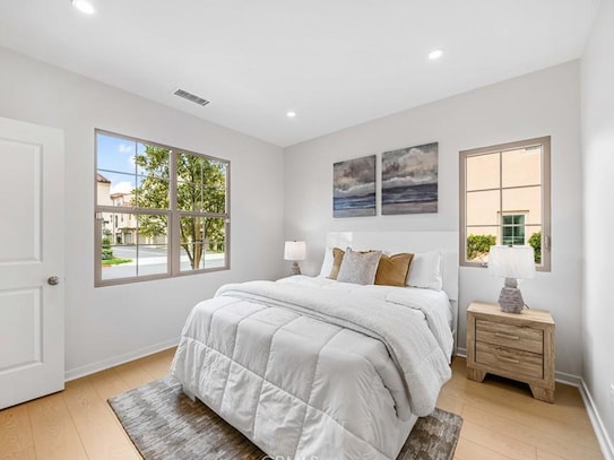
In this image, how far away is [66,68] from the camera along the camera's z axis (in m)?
2.34

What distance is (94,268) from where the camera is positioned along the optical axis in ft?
8.23

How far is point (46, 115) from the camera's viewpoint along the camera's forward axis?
7.40 feet

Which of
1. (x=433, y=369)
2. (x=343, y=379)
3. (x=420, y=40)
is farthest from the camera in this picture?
(x=420, y=40)

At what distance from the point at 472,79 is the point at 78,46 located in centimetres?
335

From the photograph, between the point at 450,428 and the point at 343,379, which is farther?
the point at 450,428

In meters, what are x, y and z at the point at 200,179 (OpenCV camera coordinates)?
(-1.34, -0.63, 3.46)

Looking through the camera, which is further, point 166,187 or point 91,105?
point 166,187

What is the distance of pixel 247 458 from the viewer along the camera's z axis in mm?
1535

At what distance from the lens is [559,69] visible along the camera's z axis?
2504 mm

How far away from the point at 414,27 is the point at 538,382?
8.96 ft

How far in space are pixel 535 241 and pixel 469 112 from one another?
138 centimetres

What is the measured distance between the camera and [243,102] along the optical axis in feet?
9.99

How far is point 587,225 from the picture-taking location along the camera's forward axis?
7.29 ft

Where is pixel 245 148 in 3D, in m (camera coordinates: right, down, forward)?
(-0.88, -1.15, 3.96)

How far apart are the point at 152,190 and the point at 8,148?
3.82 ft

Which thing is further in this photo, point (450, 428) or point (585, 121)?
point (585, 121)

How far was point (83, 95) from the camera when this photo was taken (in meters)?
2.46

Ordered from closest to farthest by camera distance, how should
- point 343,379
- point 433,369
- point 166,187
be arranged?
point 343,379
point 433,369
point 166,187

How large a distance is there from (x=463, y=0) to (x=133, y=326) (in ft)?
12.3

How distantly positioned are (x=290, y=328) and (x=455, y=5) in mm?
2257

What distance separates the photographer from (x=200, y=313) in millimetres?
2050

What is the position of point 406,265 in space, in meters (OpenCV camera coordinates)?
(0.97, 0.35, 2.82)
